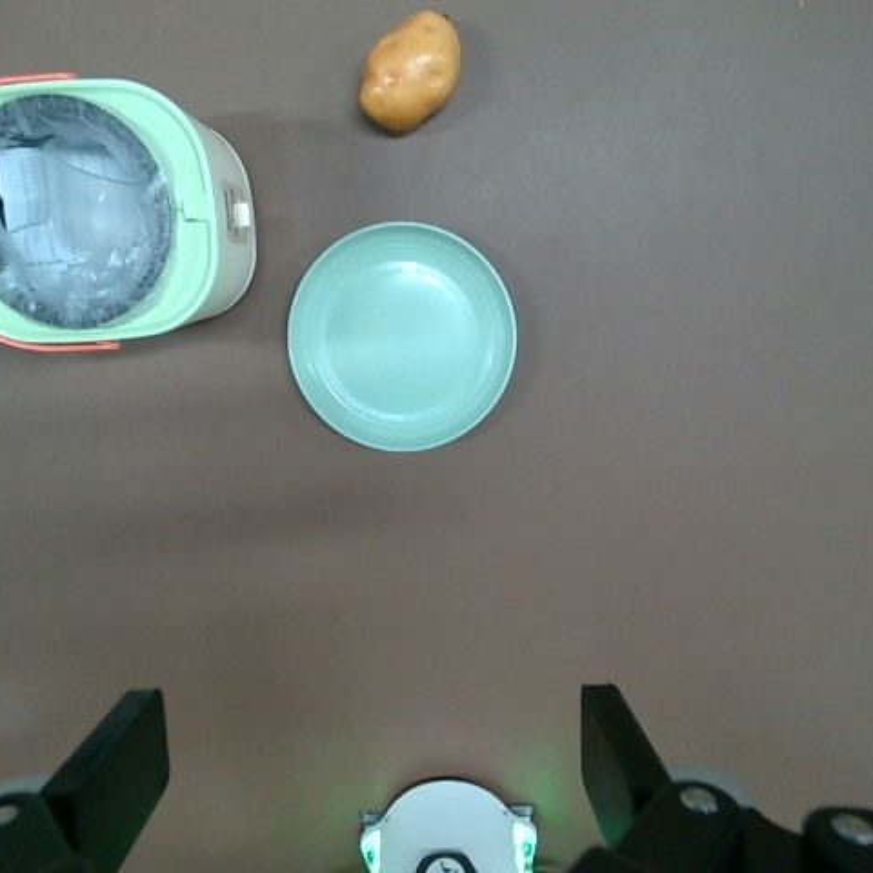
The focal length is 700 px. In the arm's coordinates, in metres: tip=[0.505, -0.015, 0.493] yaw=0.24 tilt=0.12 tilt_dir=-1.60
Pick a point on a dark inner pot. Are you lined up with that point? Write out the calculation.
Dark inner pot: at (64, 210)
Spot straight below the gripper: (433, 364)
Error right in the picture ≈ -0.224 m
Error up in the picture ≈ 0.126 m
Picture right, in the arm's axes = (cos(yaw), sin(yaw)) = (cos(0.24), sin(0.24)) = (0.971, 0.238)
Picture up, in the arm's axes = (-sin(yaw), cos(yaw)) = (-0.238, 0.971)
Move = error right × picture right + error up × picture up = -0.224 × (0.971, 0.238) + 0.126 × (-0.238, 0.971) = (-0.247, 0.069) m
Goal = tip + move = (0.505, -0.015) + (-0.247, 0.069) = (0.258, 0.054) m
Distance to move = √((-0.247)² + 0.069²) = 0.256 m
Lined up (within 0.02 m)? 0.256 ≥ 0.02, so no
